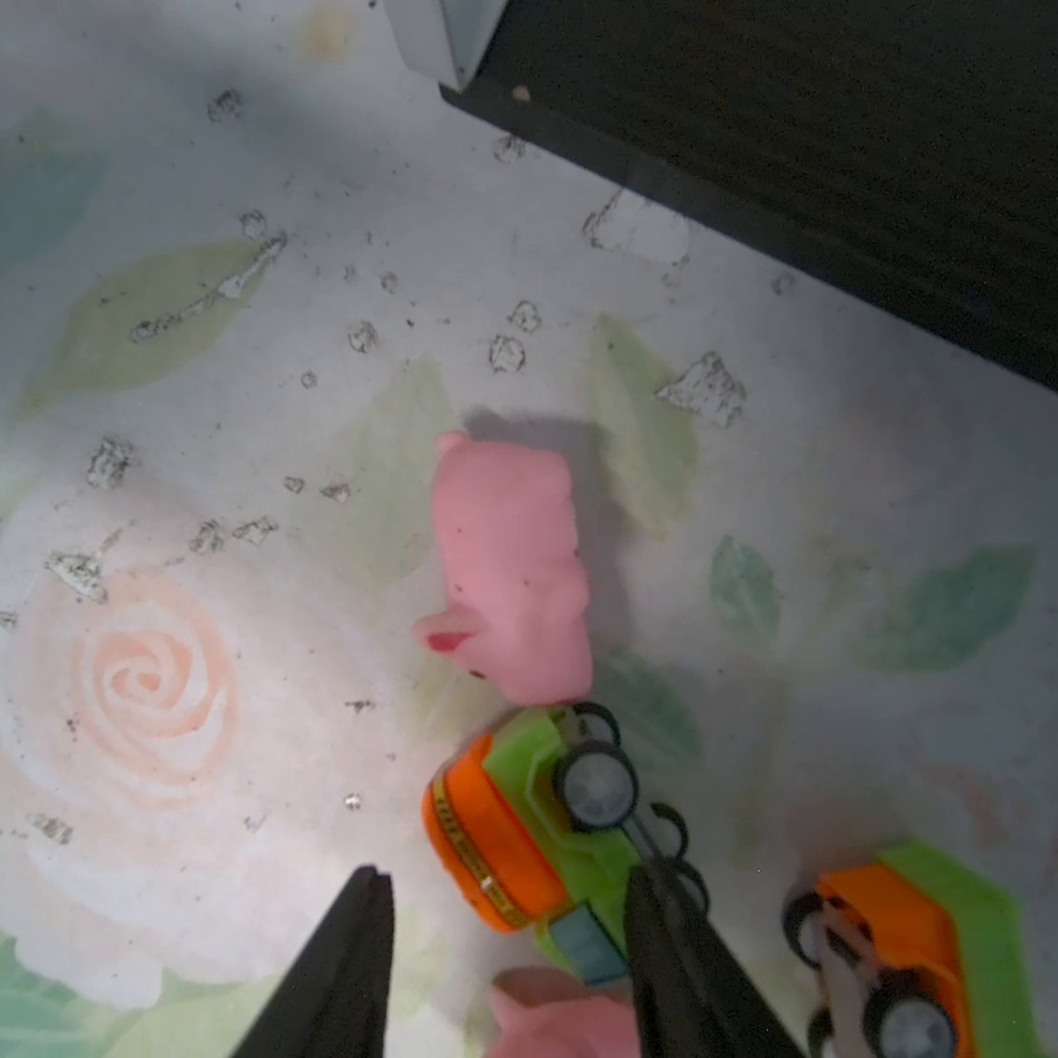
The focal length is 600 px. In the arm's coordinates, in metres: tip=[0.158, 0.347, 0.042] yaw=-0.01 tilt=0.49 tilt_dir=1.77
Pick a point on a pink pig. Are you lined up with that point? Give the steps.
Pink pig: at (558, 1019)
Going straight down, the gripper lands at: (502, 845)
Gap right in the picture ≈ 0.010 m
Gap up in the picture ≈ -0.036 m
Picture right, in the arm's axes = (cos(yaw), sin(yaw)) = (cos(-0.01), sin(-0.01)) = (1.000, -0.010)
Picture up, in the arm's axes = (-sin(yaw), cos(yaw)) = (0.010, 1.000)
Move = gap right × picture right + gap up × picture up = 0.010 × (1.000, -0.010) + (-0.036) × (0.010, 1.000) = (0.010, -0.036) m
Goal = tip + move = (0.158, 0.347) + (0.010, -0.036) = (0.168, 0.311) m
Length of the move = √(0.010² + (-0.036)²) = 0.037 m
Lined up (within 0.02 m)? 0.037 ≥ 0.02, so no
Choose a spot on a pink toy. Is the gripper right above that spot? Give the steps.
Pink toy: at (511, 626)
Going straight down, the gripper lands at: (502, 845)
Gap right in the picture ≈ 0.001 m
Gap up in the picture ≈ 0.037 m
Picture right, in the arm's axes = (cos(yaw), sin(yaw)) = (cos(-0.01), sin(-0.01)) = (1.000, -0.010)
Picture up, in the arm's axes = (-sin(yaw), cos(yaw)) = (0.010, 1.000)
Move = gap right × picture right + gap up × picture up = 0.001 × (1.000, -0.010) + 0.037 × (0.010, 1.000) = (0.001, 0.037) m
Goal = tip + move = (0.158, 0.347) + (0.001, 0.037) = (0.159, 0.384) m
Length of the move = √(0.001² + 0.037²) = 0.037 m
Lined up (within 0.02 m)? 0.037 ≥ 0.02, so no
